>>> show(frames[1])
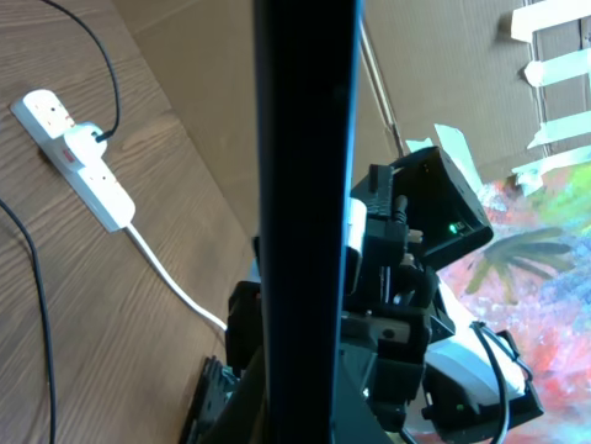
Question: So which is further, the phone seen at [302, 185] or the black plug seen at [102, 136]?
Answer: black plug

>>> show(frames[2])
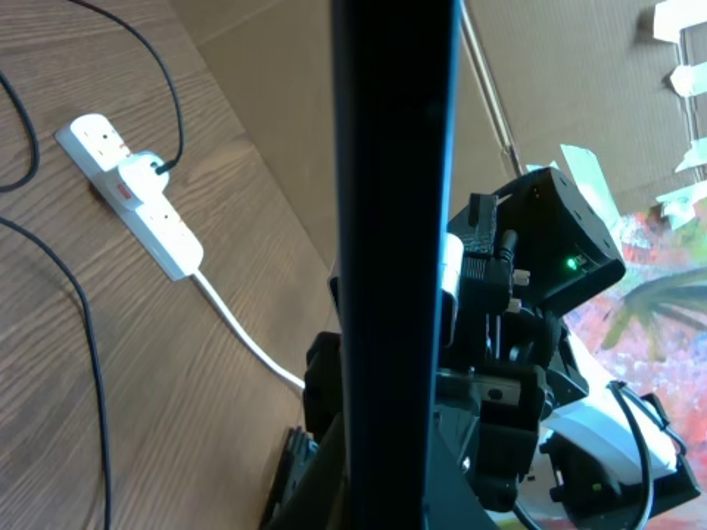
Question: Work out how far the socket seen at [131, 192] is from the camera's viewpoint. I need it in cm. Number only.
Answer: 52

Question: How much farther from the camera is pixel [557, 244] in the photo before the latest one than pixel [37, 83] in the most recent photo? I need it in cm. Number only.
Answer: 49

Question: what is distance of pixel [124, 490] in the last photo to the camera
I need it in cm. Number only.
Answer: 45

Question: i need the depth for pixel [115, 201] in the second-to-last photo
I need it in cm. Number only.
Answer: 58

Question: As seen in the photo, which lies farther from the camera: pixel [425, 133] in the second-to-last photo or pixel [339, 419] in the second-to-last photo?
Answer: pixel [425, 133] in the second-to-last photo

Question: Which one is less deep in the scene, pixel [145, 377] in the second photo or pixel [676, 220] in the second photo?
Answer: pixel [145, 377] in the second photo

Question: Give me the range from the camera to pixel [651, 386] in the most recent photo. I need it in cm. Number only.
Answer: 110

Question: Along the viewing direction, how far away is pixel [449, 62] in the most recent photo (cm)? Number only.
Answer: 4

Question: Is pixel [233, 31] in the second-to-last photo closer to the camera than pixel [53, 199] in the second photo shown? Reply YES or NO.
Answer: NO

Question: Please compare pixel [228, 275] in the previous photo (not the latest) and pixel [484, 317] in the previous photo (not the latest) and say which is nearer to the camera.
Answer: pixel [228, 275] in the previous photo (not the latest)

